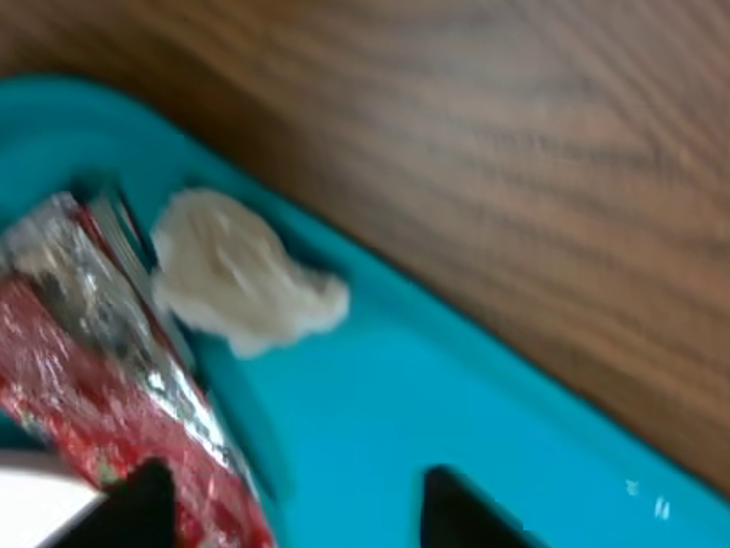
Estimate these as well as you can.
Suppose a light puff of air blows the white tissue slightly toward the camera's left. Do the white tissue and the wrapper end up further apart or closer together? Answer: closer together
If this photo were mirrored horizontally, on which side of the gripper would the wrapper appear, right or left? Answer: right
